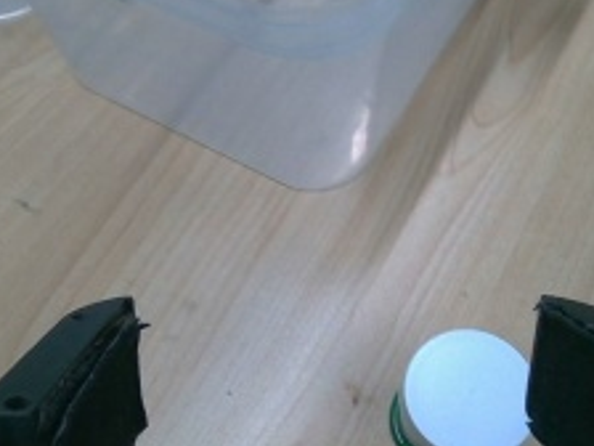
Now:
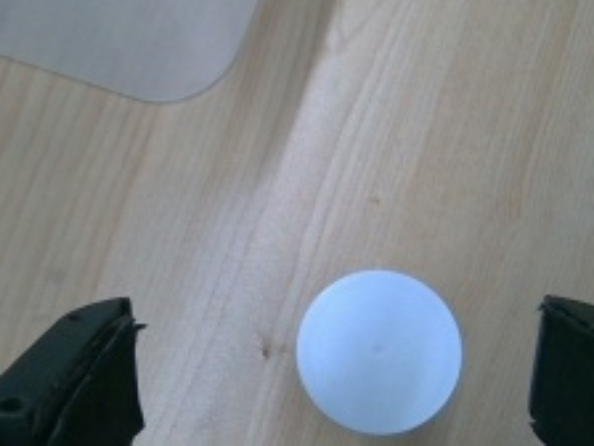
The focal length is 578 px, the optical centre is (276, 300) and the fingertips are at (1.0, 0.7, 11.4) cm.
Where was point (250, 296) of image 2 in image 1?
[349, 351]
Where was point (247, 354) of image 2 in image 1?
[339, 399]
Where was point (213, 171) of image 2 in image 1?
[334, 249]
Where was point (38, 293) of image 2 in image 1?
[172, 317]
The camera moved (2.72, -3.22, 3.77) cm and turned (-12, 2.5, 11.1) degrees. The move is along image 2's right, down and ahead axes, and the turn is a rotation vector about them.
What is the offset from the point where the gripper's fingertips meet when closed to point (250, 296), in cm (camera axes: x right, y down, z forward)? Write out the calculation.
In image 1: (349, 351)
Lens distortion: small
Without the rotation = (349, 351) rotated by (12, -2.5, -11.1) degrees = (321, 218)
Shift in y = 218 - 296 = -78 px
Pixels from centre = 218 - 300 = -82 px
Depth = (focal length * move down - pixels from centre * move ahead) / shift = (578 * (-3.22) - (-82) * 3.77) / (-78) = (-1861.16 - (-309.14)) / (-78) = -1552.02 / (-78) = 19.9 cm
Right of the camera = (x - centre x) * depth / focal length = (250 - 276) * 19.9 / 578 = -0.9 cm
Down from the camera = (y - centre y) * depth / focal length = (296 - 300) * 19.9 / 578 = -0.1 cm
Offset = (right, down, depth) - fingertips = (-0.9, -0.1, 19.9) - (1.0, 0.7, 11.4) = (-1.9, -0.8, 8.5) cm
Between the fingers? no
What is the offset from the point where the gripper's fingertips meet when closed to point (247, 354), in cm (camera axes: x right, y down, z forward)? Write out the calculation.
In image 1: (339, 399)
Lens distortion: small
Without the rotation = (339, 399) rotated by (12, -2.5, -11.1) degrees = (319, 266)
Shift in y = 266 - 354 = -88 px
Pixels from centre = 266 - 300 = -34 px
Depth = (focal length * move down - pixels from centre * move ahead) / shift = (578 * (-3.22) - (-34) * 3.77) / (-88) = (-1861.16 - (-128.18)) / (-88) = -1732.98 / (-88) = 19.7 cm
Right of the camera = (x - centre x) * depth / focal length = (247 - 276) * 19.7 / 578 = -1.0 cm
Down from the camera = (y - centre y) * depth / focal length = (354 - 300) * 19.7 / 578 = 1.8 cm
Offset = (right, down, depth) - fingertips = (-1.0, 1.8, 19.7) - (1.0, 0.7, 11.4) = (-2.0, 1.1, 8.3) cm
Between the fingers? no
